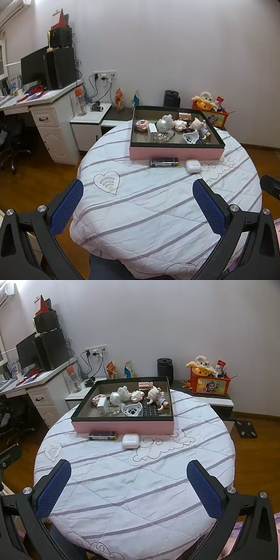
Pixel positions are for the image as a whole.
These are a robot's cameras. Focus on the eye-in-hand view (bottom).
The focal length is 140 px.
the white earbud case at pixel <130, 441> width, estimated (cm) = 4.3
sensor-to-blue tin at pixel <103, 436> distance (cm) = 36.5
